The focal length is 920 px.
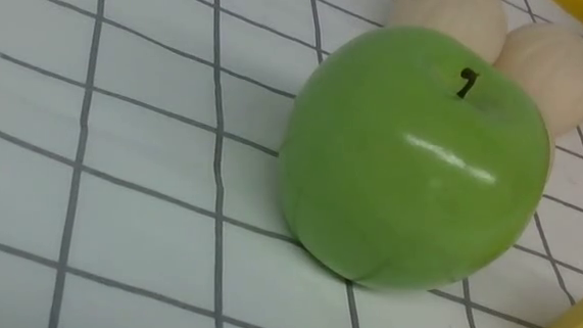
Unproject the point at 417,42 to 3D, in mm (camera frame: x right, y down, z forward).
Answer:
(35, -35, 278)

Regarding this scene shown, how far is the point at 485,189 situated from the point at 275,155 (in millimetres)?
83

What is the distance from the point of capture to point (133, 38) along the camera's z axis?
323 mm

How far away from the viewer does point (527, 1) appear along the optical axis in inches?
21.10

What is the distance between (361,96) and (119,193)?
0.243 ft

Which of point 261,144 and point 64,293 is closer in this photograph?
point 64,293

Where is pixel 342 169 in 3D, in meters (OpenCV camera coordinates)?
(0.014, 0.002, 0.260)

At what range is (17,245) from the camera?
0.766 feet

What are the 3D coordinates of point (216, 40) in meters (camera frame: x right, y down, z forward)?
(-0.028, -0.046, 0.350)

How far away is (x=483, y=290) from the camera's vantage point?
1.084ft

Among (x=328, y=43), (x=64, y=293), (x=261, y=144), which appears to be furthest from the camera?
(x=328, y=43)

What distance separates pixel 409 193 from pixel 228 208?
0.200 feet

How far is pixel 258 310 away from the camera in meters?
0.264

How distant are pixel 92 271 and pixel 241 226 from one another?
59 mm

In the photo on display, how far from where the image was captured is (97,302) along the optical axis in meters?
0.234

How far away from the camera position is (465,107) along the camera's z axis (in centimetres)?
26.3

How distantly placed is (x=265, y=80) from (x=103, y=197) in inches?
4.17

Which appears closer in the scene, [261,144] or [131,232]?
[131,232]

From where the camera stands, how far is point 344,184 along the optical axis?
0.261 m

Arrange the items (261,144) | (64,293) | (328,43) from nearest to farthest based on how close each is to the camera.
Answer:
(64,293) < (261,144) < (328,43)

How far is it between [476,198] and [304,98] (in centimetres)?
5.7

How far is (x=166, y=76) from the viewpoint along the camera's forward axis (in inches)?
12.53

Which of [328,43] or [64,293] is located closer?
[64,293]
